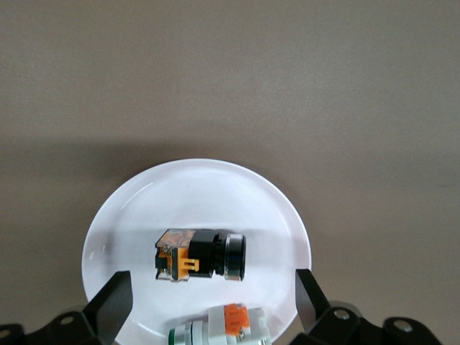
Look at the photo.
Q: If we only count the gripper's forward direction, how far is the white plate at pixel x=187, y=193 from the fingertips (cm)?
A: 6.8 cm forward.
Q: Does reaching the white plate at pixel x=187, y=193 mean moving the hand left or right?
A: Left, that's it.
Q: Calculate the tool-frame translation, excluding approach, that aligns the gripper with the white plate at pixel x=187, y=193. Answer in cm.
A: Go 2.4 cm left and 3.6 cm up.
